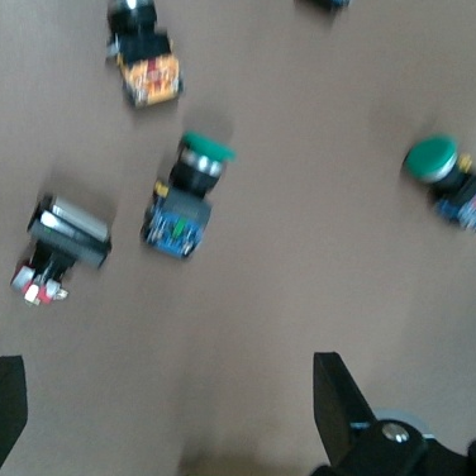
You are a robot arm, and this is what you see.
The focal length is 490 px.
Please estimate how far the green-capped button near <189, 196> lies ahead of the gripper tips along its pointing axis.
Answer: about 158 millimetres
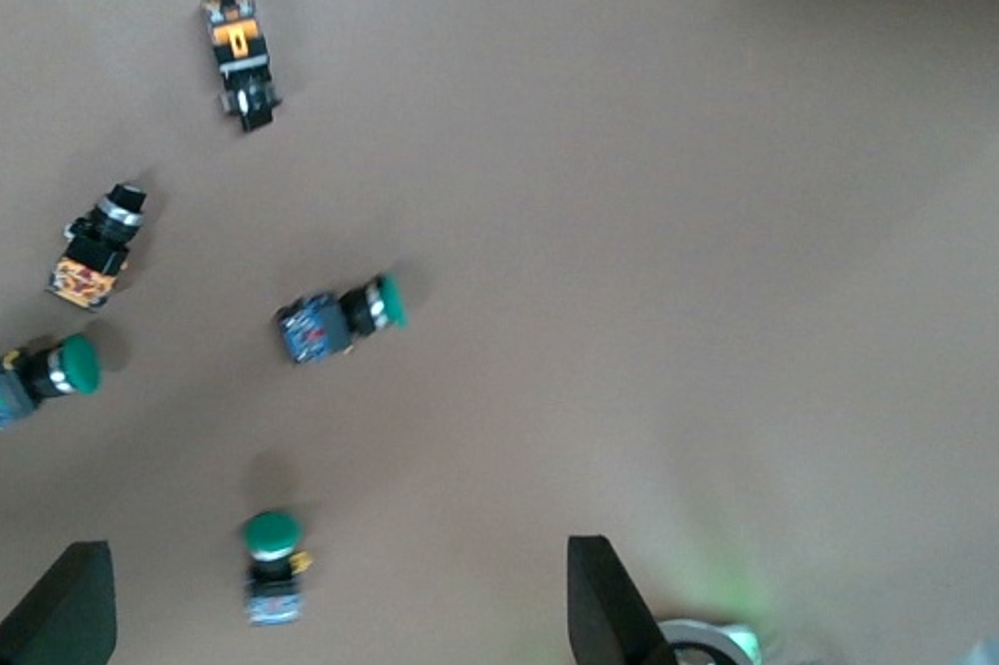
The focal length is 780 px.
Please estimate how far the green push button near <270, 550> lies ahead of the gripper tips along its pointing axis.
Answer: about 352 millimetres
